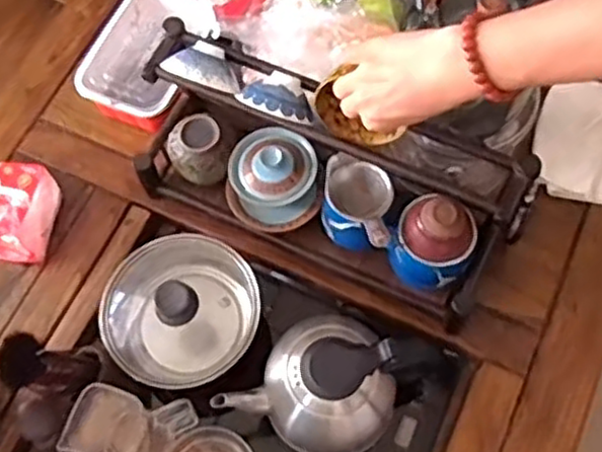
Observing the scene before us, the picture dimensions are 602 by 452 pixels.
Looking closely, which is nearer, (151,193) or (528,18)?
(528,18)

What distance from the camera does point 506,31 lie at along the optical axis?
48.5cm

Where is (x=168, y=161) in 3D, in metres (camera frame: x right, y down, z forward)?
(-0.158, -0.077, 0.858)

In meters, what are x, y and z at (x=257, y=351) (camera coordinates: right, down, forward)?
(-0.054, 0.154, 0.899)

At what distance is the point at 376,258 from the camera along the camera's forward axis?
0.814m

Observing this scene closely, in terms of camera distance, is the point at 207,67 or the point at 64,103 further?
the point at 64,103

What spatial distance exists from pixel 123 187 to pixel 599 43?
1.962 ft

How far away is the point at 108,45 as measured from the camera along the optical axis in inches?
35.56

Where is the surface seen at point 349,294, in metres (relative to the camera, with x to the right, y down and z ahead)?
(0.054, 0.077, 0.828)

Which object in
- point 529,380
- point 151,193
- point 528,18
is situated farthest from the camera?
point 151,193

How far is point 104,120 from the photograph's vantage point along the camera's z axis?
3.048ft

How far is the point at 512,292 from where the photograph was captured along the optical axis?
2.680 feet

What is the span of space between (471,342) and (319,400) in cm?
20.7

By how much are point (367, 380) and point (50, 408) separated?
30.9cm

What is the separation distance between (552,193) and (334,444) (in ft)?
1.275

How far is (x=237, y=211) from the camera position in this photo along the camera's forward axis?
818 mm

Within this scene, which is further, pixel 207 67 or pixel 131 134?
pixel 131 134

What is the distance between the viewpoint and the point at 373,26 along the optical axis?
2.787ft

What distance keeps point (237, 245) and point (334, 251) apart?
0.392 ft

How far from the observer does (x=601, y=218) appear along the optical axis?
0.859 metres

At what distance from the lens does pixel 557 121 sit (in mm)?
884

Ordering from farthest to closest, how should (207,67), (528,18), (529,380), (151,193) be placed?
1. (151,193)
2. (529,380)
3. (207,67)
4. (528,18)

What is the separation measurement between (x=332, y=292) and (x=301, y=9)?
1.139 feet
